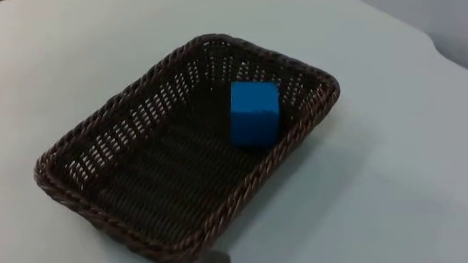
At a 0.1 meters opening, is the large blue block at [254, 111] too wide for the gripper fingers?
no
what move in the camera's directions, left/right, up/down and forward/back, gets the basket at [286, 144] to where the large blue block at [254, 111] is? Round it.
left by 0.03 meters, then up by 0.03 meters, then forward by 0.04 meters
